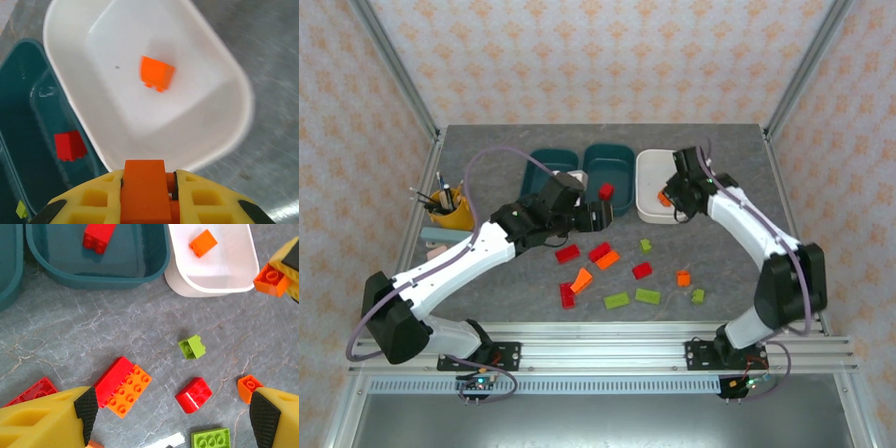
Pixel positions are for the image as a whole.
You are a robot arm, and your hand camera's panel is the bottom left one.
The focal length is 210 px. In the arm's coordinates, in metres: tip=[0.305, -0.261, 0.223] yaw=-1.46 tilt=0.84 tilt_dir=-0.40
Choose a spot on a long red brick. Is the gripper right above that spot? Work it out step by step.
Long red brick: pixel (112, 375)
Going straight down, the gripper lands at: (101, 383)
Gap right in the picture ≈ 0.012 m
Gap up in the picture ≈ 0.010 m
Picture right, in the arm's axes = (cos(yaw), sin(yaw)) = (cos(-1.46), sin(-1.46)) = (0.111, -0.994)
Picture up, in the arm's axes = (-sin(yaw), cos(yaw)) = (0.994, 0.111)
Move = gap right × picture right + gap up × picture up = 0.012 × (0.111, -0.994) + 0.010 × (0.994, 0.111) = (0.011, -0.011) m
Target = tip + move = (0.305, -0.261) + (0.011, -0.011) = (0.316, -0.272) m
Distance to move = √(0.011² + (-0.011)²) = 0.016 m
Lined up (within 0.02 m)? 0.016 < 0.02, so yes
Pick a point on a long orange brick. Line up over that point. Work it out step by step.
Long orange brick: pixel (129, 392)
Going straight down, the gripper lands at: (101, 383)
Gap right in the picture ≈ 0.040 m
Gap up in the picture ≈ -0.011 m
Picture right, in the arm's axes = (cos(yaw), sin(yaw)) = (cos(-1.46), sin(-1.46)) = (0.111, -0.994)
Picture up, in the arm's axes = (-sin(yaw), cos(yaw)) = (0.994, 0.111)
Move = gap right × picture right + gap up × picture up = 0.040 × (0.111, -0.994) + (-0.011) × (0.994, 0.111) = (-0.006, -0.041) m
Target = tip + move = (0.305, -0.261) + (-0.006, -0.041) = (0.299, -0.302) m
Distance to move = √((-0.006)² + (-0.041)²) = 0.041 m
Lined up to begin with (within 0.02 m)? 0.041 ≥ 0.02, so no
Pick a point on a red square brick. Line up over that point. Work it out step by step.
Red square brick: pixel (193, 394)
Going straight down, the gripper lands at: (101, 383)
Gap right in the picture ≈ 0.132 m
Gap up in the picture ≈ -0.019 m
Picture right, in the arm's axes = (cos(yaw), sin(yaw)) = (cos(-1.46), sin(-1.46)) = (0.111, -0.994)
Picture up, in the arm's axes = (-sin(yaw), cos(yaw)) = (0.994, 0.111)
Move = gap right × picture right + gap up × picture up = 0.132 × (0.111, -0.994) + (-0.019) × (0.994, 0.111) = (-0.004, -0.133) m
Target = tip + move = (0.305, -0.261) + (-0.004, -0.133) = (0.301, -0.394) m
Distance to move = √((-0.004)² + (-0.133)²) = 0.133 m
Lined up to begin with (within 0.02 m)? 0.133 ≥ 0.02, so no
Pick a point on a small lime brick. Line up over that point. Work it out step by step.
Small lime brick: pixel (192, 347)
Going straight down, the gripper lands at: (101, 383)
Gap right in the picture ≈ 0.124 m
Gap up in the picture ≈ 0.048 m
Picture right, in the arm's axes = (cos(yaw), sin(yaw)) = (cos(-1.46), sin(-1.46)) = (0.111, -0.994)
Picture up, in the arm's axes = (-sin(yaw), cos(yaw)) = (0.994, 0.111)
Move = gap right × picture right + gap up × picture up = 0.124 × (0.111, -0.994) + 0.048 × (0.994, 0.111) = (0.061, -0.118) m
Target = tip + move = (0.305, -0.261) + (0.061, -0.118) = (0.366, -0.379) m
Distance to move = √(0.061² + (-0.118)²) = 0.133 m
Lined up to begin with (within 0.02 m)? 0.133 ≥ 0.02, so no
